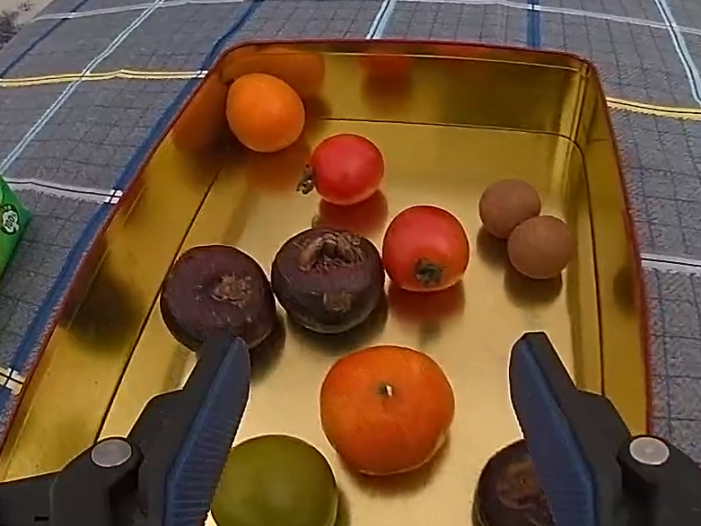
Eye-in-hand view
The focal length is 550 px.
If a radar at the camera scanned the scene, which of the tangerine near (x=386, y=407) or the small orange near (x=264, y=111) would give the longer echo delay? the small orange
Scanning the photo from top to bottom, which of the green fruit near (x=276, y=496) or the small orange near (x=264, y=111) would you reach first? the small orange
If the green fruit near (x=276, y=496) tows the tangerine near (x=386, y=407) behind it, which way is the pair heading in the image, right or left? left
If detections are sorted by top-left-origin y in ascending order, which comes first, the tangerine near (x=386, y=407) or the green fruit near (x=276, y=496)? the tangerine
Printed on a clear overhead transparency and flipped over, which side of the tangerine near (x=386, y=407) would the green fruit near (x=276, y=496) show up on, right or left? right
